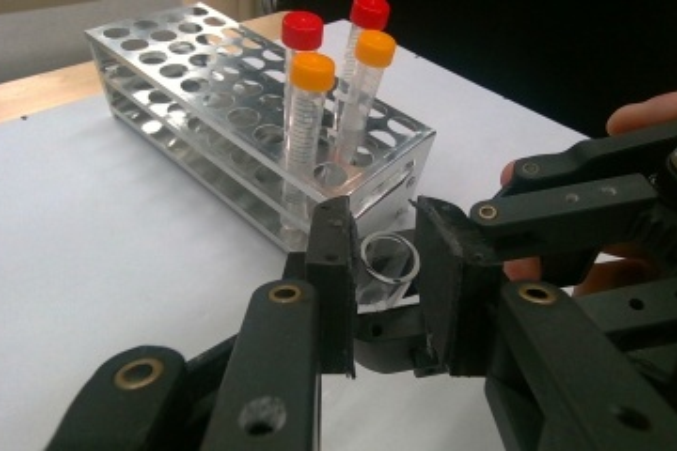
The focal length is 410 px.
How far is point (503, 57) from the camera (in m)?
1.03
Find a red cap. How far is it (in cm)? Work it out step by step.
Pixel: (301, 23)
Edges: (283, 31), (322, 31)
Span in the image = 322 − 283 = 39 px
Actual span ≈ 1.9 cm
Distance = focal length × actual span / span in the image = 410 × 1.9 / 39 = 20.0 cm
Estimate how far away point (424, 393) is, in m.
0.22
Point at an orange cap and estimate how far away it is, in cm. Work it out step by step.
Pixel: (377, 44)
Edges: (358, 42), (391, 54)
Span in the image = √((391 − 358)² + (54 − 42)²) = 35 px
Actual span ≈ 1.8 cm
Distance = focal length × actual span / span in the image = 410 × 1.8 / 35 = 21.1 cm
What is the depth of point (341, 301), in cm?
8.0
